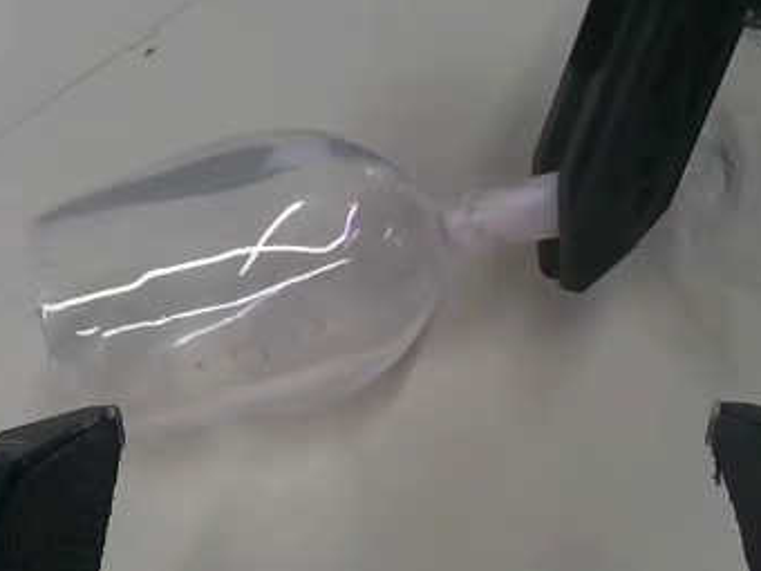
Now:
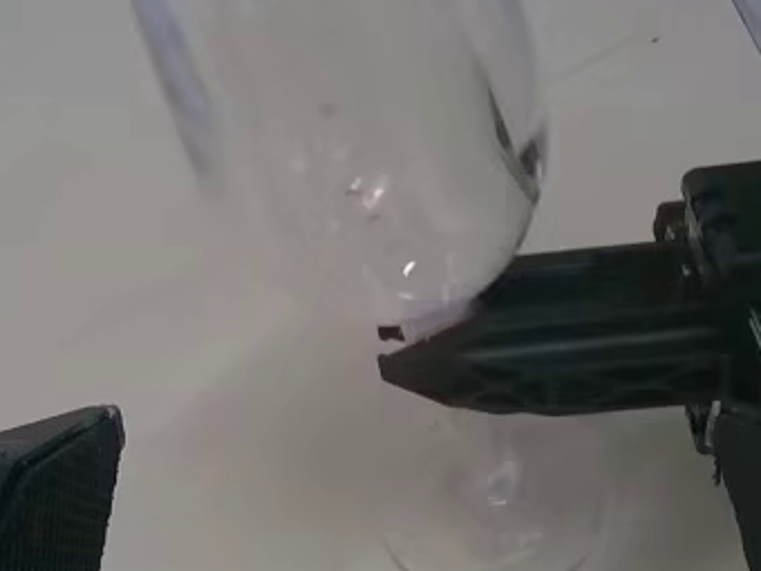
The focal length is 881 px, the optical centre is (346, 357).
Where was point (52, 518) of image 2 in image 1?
on the gripper
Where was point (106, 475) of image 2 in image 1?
on the gripper
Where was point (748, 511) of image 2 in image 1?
on the gripper
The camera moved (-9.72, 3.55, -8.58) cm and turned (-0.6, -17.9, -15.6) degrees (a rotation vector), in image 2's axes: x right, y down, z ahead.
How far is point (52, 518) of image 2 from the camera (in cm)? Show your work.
Match in image 1: it moves with the camera, so can't triangulate
Depth by eye ~ 8.1 cm
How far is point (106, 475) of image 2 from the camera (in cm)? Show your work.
Match in image 1: it moves with the camera, so can't triangulate
Depth by eye ~ 9.8 cm
